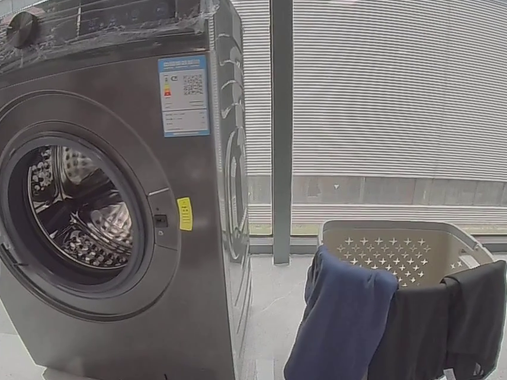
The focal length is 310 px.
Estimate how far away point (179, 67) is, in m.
0.378
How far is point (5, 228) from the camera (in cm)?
51.1
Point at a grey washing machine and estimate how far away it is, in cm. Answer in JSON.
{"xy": [93, 112], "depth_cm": 41.1}
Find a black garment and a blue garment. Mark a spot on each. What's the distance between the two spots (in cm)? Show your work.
Black garment: at (444, 327), depth: about 54.5 cm
Blue garment: at (346, 298), depth: about 53.6 cm
Difference across the image: about 22.5 cm
Depth difference = 54.5 - 53.6 = 0.9 cm
Distance = sqrt(difference across the image^2 + depth difference^2) = sqrt(22.5^2 + 0.9^2) = 22.5 cm
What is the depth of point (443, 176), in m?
1.216
